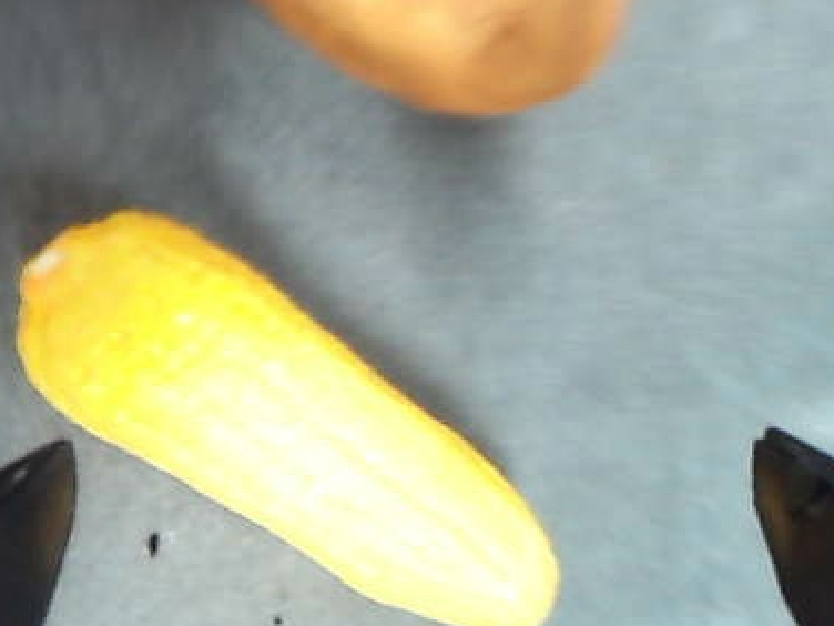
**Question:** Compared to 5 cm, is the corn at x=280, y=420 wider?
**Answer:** no

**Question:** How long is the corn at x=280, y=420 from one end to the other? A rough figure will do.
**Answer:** close to 13 cm

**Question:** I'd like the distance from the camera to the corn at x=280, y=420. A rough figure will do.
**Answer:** The camera is 19 cm from the corn at x=280, y=420.

